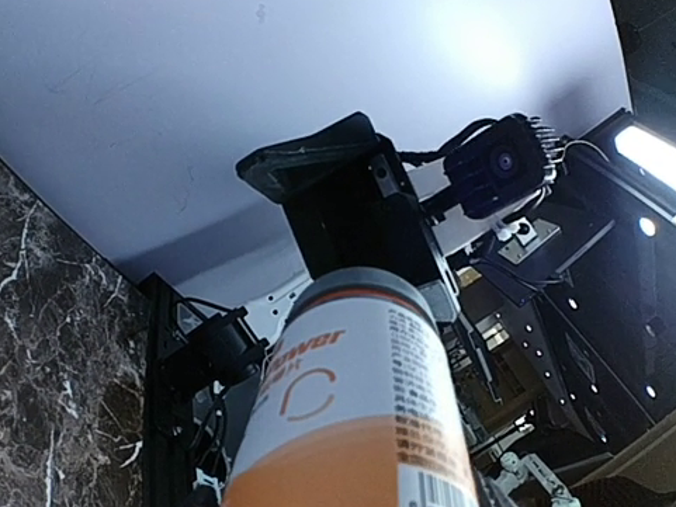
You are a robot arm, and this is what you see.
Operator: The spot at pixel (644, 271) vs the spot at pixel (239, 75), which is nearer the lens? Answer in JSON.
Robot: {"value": "spot at pixel (239, 75)"}
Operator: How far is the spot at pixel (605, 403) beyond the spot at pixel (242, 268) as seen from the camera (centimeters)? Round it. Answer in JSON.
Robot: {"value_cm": 403}
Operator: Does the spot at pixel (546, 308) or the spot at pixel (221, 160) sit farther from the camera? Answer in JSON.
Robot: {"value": "spot at pixel (546, 308)"}
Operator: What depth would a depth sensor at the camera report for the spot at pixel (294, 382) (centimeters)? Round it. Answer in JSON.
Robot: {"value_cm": 10}
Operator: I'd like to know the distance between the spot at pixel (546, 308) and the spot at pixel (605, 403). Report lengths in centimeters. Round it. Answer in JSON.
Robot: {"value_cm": 151}
